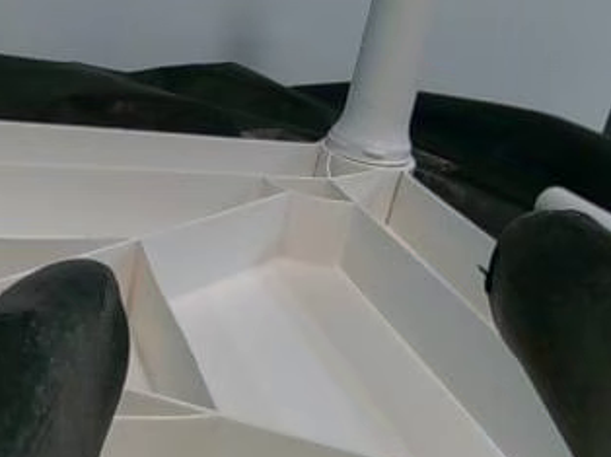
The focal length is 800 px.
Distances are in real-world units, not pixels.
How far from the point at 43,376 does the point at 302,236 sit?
0.29 m

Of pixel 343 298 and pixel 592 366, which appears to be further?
pixel 343 298

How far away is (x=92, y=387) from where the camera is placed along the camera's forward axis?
0.270 ft

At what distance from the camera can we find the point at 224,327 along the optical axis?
0.30 meters

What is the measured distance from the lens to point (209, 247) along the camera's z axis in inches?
12.32

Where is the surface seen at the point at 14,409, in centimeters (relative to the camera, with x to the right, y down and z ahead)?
(-2.5, 1.5, 6.6)

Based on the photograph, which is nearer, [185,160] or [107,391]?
[107,391]

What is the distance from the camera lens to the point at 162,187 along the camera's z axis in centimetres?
32.8

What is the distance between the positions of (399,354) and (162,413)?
0.14 m

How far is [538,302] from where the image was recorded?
95 millimetres

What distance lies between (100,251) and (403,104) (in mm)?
174

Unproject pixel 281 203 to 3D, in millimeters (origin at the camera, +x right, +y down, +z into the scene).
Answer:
(-11, -11, 347)

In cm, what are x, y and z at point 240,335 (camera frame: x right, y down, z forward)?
(-2.5, 4.0, 29.8)

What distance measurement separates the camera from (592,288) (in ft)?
0.28

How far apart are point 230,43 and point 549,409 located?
0.60m

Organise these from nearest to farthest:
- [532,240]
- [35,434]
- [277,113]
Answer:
[35,434] → [532,240] → [277,113]

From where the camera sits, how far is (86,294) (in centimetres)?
8.9

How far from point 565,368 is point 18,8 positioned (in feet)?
1.90

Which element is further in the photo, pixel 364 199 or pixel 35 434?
pixel 364 199

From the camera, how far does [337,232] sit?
359mm

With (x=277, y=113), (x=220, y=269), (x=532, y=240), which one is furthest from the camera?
(x=277, y=113)

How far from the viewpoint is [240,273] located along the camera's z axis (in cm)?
33.7
